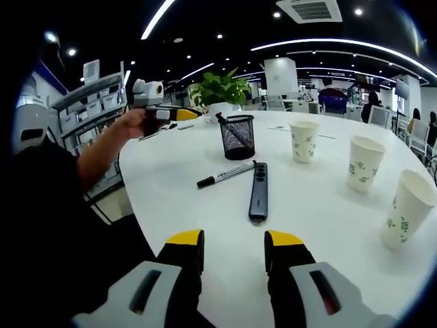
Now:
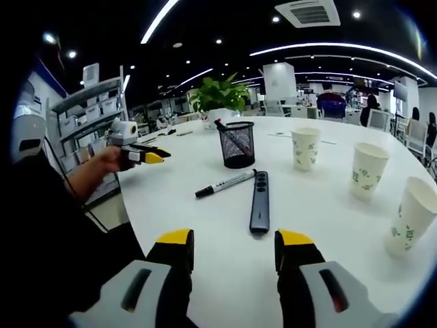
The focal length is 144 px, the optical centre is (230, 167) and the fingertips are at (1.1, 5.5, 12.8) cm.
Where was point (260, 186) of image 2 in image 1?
[259, 177]
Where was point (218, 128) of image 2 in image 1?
[219, 121]
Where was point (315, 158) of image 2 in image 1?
[314, 150]
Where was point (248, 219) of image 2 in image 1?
[248, 207]
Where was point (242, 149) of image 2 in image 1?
[243, 142]
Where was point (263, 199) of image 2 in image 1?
[262, 189]
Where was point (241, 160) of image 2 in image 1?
[241, 152]
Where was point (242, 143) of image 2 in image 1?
[242, 136]
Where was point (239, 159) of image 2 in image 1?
[239, 151]
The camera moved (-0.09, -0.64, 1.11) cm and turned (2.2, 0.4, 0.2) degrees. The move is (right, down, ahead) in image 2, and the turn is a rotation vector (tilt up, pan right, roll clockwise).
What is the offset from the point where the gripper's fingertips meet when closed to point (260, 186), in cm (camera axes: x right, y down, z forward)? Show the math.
Match in image 1: (259, 177)
Lens distortion: small
Without the rotation = (259, 177) rotated by (-2.2, -0.4, -0.2) degrees = (258, 182)
Parallax in y = 182 - 186 = -4 px, too small to triangulate
Depth by eye ≈ 23.8 cm
Right of the camera ≈ 5.1 cm
Down from the camera ≈ 3.3 cm
Offset = (right, down, depth) - fingertips = (5.1, 3.3, 23.8) - (1.1, 5.5, 12.8) = (4.0, -2.2, 11.0) cm
Between the fingers? no
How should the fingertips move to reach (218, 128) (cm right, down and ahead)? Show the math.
Match in image 1: (219, 121)
Lens distortion: small
Without the rotation = (219, 121) rotated by (-2.2, -0.4, -0.2) degrees = (218, 127)
Parallax in y = 127 - 128 = -1 px, too small to triangulate
Depth by eye ≈ 31.8 cm
Right of the camera = (x - centre x) * depth / focal length = (218 - 230) * 31.8 / 144 = -2.7 cm
Down from the camera = (y - centre y) * depth / focal length = (128 - 167) * 31.8 / 144 = -8.6 cm
Offset = (right, down, depth) - fingertips = (-2.7, -8.6, 31.8) - (1.1, 5.5, 12.8) = (-3.8, -14.1, 19.0) cm
Between the fingers? no
